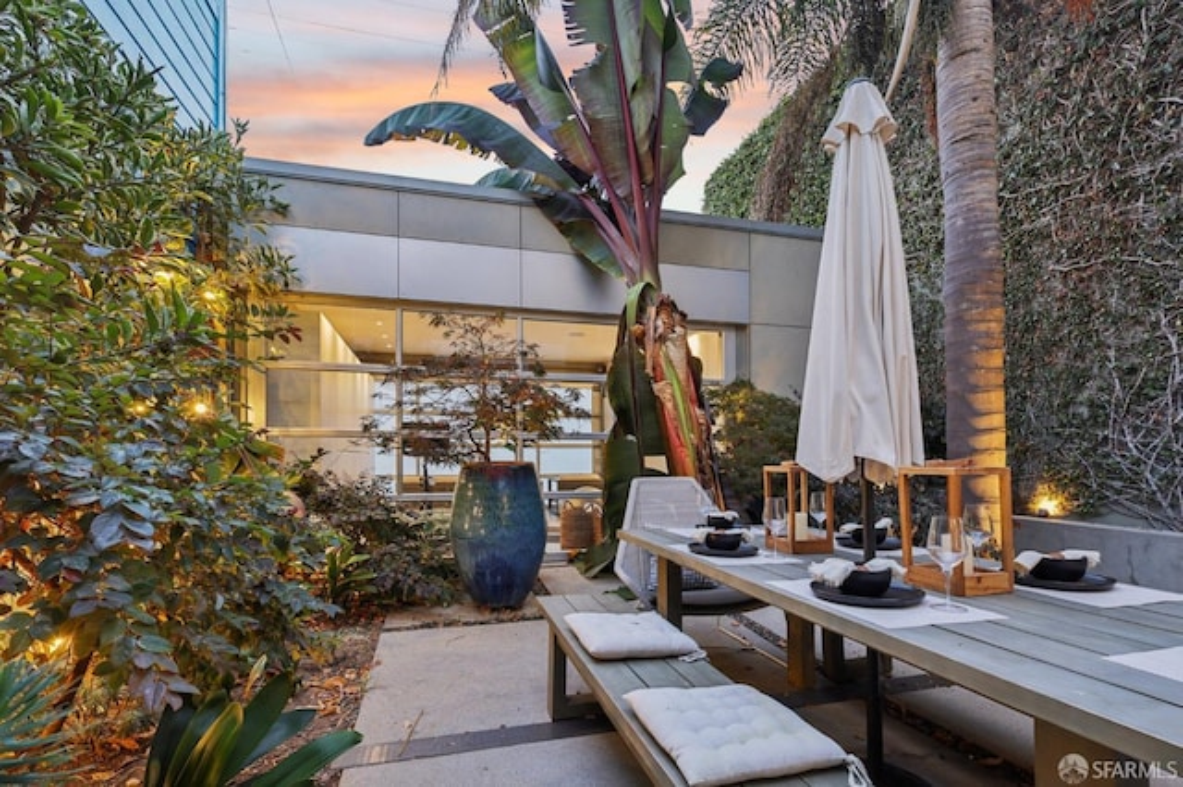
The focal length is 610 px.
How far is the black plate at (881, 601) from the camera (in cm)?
189.6
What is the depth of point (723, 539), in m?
2.85
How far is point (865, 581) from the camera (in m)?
1.91
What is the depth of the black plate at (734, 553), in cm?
282.3
